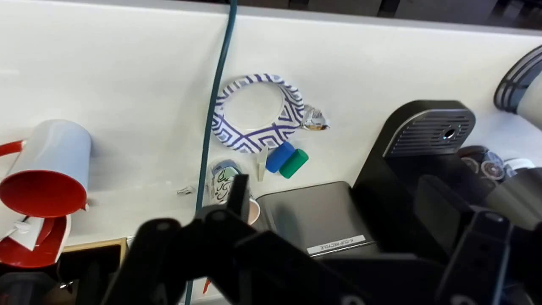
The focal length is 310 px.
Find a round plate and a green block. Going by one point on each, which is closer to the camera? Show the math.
Round plate: at (247, 140), depth ≈ 53.5 cm
Green block: at (298, 159), depth ≈ 60.6 cm
Depths: 53.5 < 60.6
Closer to the camera: round plate
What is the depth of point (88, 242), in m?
0.637
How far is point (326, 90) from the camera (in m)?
0.535
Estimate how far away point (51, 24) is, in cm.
36.1
